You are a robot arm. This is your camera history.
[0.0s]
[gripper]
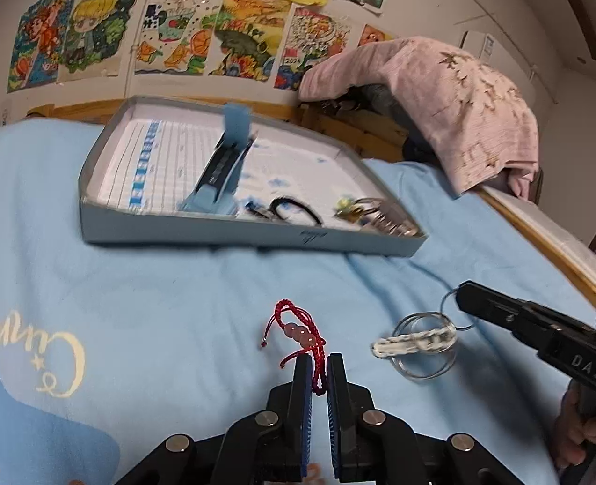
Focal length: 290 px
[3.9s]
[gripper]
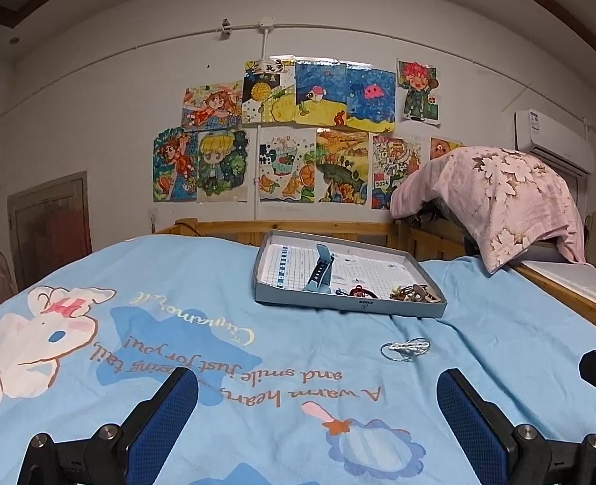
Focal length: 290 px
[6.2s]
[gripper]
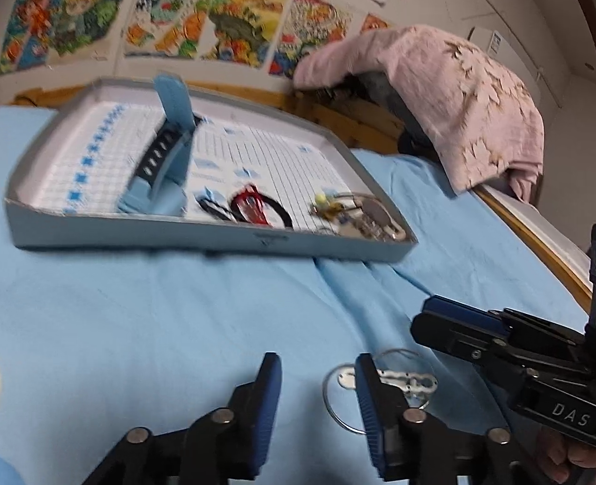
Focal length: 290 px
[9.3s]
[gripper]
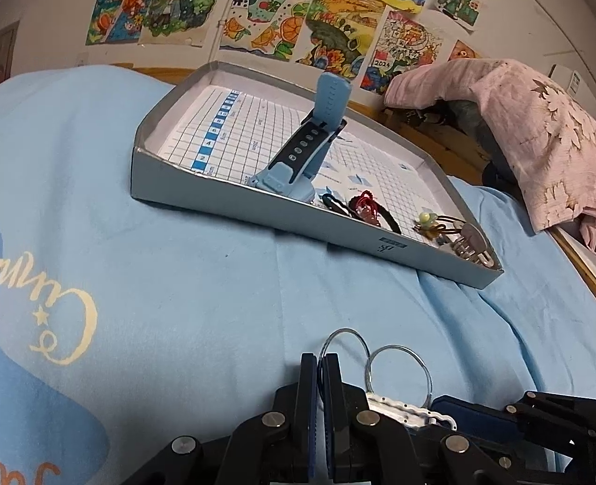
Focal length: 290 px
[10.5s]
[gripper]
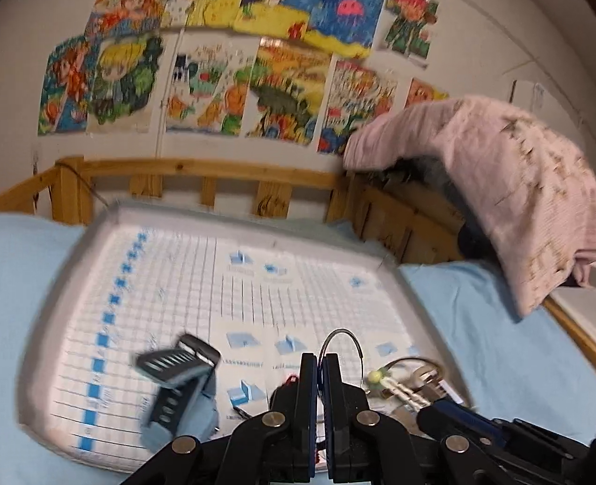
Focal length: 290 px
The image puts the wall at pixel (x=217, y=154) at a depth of 92.6cm.
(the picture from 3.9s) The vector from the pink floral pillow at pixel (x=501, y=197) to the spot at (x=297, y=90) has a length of 103.2cm.
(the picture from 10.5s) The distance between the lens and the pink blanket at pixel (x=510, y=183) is 37.6cm.
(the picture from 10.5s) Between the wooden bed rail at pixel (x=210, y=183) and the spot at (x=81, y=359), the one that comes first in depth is the spot at (x=81, y=359).
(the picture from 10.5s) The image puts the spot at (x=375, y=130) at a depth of 83.0cm.
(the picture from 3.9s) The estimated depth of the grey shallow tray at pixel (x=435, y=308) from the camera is 45.7cm.
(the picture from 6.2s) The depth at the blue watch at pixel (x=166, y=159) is 15.1cm.
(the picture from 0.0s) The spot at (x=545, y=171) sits 195.8cm from the camera.
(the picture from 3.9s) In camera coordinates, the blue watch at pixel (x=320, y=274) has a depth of 46.2cm.
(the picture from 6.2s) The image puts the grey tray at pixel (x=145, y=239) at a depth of 15.7cm.
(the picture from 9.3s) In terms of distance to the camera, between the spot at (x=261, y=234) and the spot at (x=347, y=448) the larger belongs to the spot at (x=261, y=234).
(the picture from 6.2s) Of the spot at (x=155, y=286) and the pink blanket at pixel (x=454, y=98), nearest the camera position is the spot at (x=155, y=286).
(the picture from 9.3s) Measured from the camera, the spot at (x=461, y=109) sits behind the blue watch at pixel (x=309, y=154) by 43.3cm.
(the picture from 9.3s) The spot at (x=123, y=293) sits 12.2cm from the camera.
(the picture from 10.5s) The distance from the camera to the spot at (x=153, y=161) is 84.4cm.
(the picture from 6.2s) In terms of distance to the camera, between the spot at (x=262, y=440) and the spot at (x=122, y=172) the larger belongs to the spot at (x=122, y=172).
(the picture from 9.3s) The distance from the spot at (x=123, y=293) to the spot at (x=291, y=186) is 11.6cm.
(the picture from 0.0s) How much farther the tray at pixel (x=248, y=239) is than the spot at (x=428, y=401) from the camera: 6.9cm.
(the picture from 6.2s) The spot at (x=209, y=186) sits 23.1cm from the camera.
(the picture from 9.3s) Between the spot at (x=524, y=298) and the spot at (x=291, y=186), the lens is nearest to the spot at (x=291, y=186).
